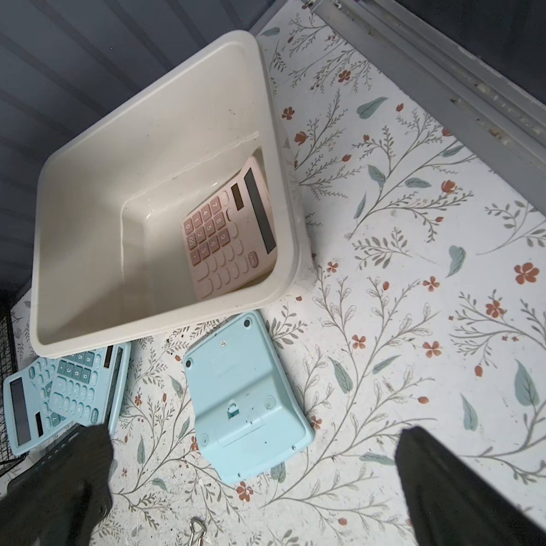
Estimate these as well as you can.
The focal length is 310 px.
Operator: Does the TCP fall short of the face-down blue calculator @ (244, 397) after 20 inches along its heading? (Y/N)
Robot: N.
Operator: Left or right of the gripper: the face-down blue calculator @ (244, 397)?
Robot: That's left.
